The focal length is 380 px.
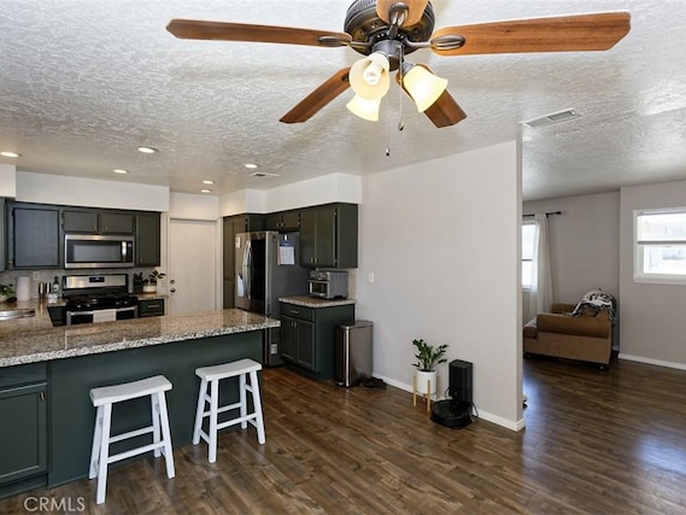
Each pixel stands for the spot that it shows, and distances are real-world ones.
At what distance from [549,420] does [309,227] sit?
3351 millimetres

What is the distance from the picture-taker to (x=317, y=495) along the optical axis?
2329 millimetres

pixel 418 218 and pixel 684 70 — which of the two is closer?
pixel 684 70

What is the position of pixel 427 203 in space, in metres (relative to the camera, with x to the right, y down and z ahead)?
(0.88, -0.57, 3.94)

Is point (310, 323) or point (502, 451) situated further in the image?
point (310, 323)

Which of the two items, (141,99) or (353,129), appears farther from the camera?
(353,129)

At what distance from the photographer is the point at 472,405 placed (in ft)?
11.4

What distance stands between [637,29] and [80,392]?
3607 mm

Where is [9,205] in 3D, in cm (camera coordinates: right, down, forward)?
(-383, -59, 435)

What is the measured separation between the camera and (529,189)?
18.1ft

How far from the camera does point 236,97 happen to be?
7.65ft

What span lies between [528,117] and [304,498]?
293 centimetres

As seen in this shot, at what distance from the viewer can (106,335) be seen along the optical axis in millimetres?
2571

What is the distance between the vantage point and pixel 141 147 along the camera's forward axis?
11.2 ft

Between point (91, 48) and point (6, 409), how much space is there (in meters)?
2.06

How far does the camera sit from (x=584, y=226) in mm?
6078

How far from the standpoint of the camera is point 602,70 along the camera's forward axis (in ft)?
6.55

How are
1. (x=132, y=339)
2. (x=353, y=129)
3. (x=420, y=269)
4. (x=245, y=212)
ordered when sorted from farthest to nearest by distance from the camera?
(x=245, y=212), (x=420, y=269), (x=353, y=129), (x=132, y=339)

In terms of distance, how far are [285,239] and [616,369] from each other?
184 inches

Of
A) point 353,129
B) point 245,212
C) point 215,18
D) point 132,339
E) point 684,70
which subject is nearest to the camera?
point 215,18

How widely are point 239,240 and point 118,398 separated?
3.45 m

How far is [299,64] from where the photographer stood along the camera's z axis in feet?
6.34

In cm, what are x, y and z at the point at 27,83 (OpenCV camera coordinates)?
(-177, -98, 213)
